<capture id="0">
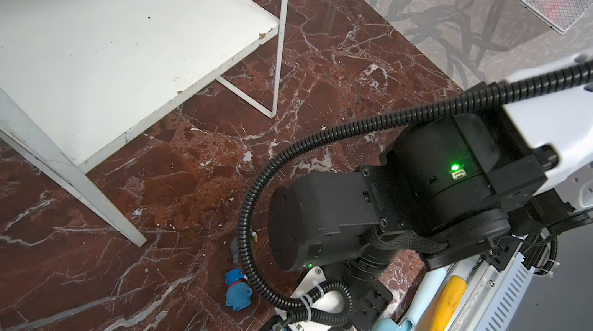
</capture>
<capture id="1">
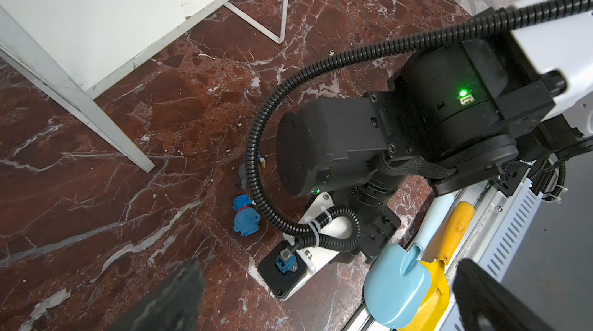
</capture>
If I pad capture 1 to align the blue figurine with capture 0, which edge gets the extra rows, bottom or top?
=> top
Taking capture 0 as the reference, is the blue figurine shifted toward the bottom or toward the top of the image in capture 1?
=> toward the top
